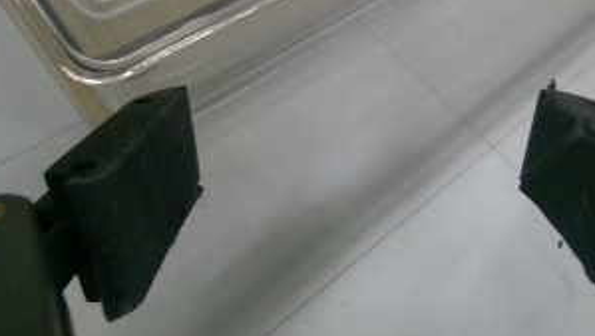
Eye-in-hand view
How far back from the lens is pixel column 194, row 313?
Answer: about 125 mm
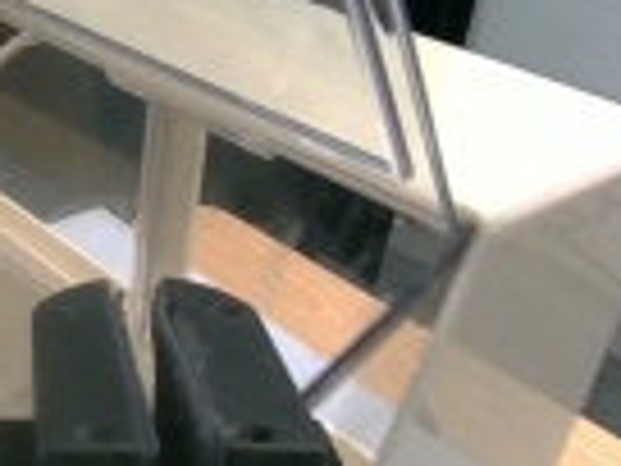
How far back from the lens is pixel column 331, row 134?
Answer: about 160 mm
